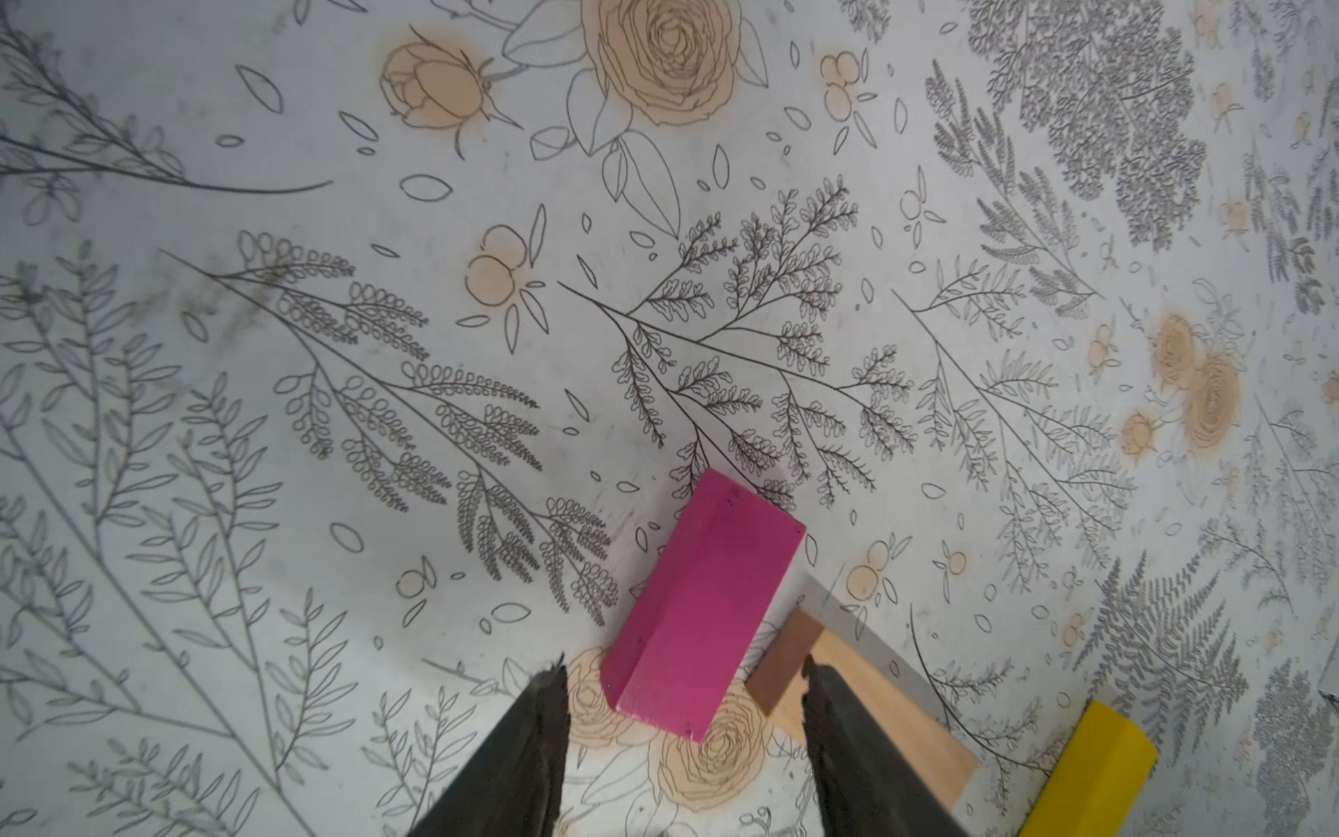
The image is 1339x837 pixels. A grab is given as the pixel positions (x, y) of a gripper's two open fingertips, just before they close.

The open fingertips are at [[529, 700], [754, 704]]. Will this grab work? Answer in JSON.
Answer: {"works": false, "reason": "blocked"}

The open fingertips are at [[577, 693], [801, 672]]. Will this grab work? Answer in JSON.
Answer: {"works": false, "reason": "blocked"}

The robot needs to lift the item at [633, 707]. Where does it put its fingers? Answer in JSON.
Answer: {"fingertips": [[619, 557], [766, 628]]}

